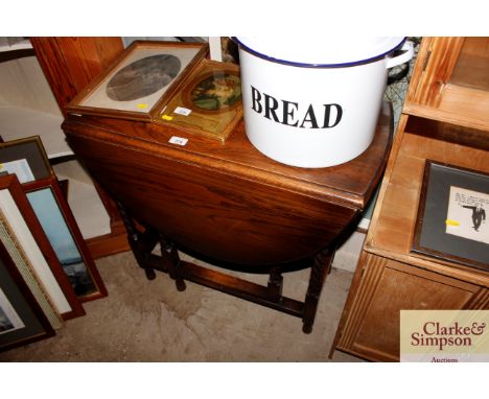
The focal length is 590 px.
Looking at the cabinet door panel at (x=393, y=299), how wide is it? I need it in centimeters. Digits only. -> 41
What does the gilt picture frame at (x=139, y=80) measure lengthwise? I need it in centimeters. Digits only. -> 44
